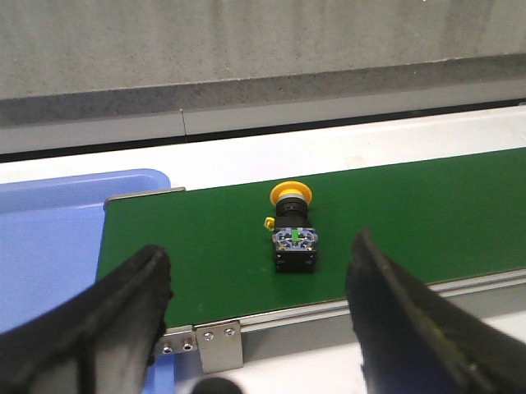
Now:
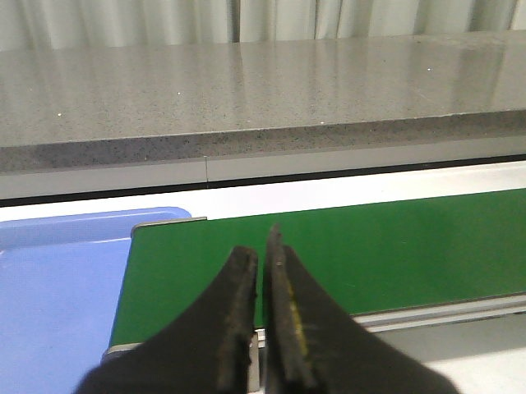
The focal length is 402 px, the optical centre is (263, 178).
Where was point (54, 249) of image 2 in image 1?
[24, 217]
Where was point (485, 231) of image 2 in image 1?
[474, 200]
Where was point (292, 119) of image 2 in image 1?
[276, 65]
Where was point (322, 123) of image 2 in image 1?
[308, 71]
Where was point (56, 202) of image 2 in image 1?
[22, 160]
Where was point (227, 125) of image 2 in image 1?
[203, 73]
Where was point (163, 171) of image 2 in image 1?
[136, 125]
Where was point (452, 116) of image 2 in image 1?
[447, 62]
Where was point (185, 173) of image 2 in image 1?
[160, 127]
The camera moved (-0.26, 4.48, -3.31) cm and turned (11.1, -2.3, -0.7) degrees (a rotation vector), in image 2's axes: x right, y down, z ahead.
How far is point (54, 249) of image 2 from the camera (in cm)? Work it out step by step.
Same point in image 1: (24, 217)
Lens distortion: small
With the camera's turn undone = (24, 217) rotated by (-11.1, 2.3, 0.7) degrees = (36, 293)
Parallax in y = 293 − 249 = 44 px
Pixels from centre = 293 − 178 = 115 px
Depth = (focal length × move down − pixels from centre × move ahead) ÷ parallax = (402 × 4.48 − 115 × (-3.31)) ÷ 44 = (1800.96 − (-380.65)) ÷ 44 = 2181.61 ÷ 44 = 49.6 cm
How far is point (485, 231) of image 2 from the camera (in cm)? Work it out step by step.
Same point in image 1: (474, 200)
Lens distortion: small
With the camera's turn undone = (474, 200) rotated by (-11.1, 2.3, 0.7) degrees = (501, 284)
Parallax in y = 284 − 231 = 53 px
Pixels from centre = 284 − 178 = 106 px
Depth = (focal length × move down − pixels from centre × move ahead) ÷ parallax = (402 × 4.48 − 106 × (-3.31)) ÷ 53 = (1800.96 − (-350.86)) ÷ 53 = 2151.82 ÷ 53 = 40.6 cm
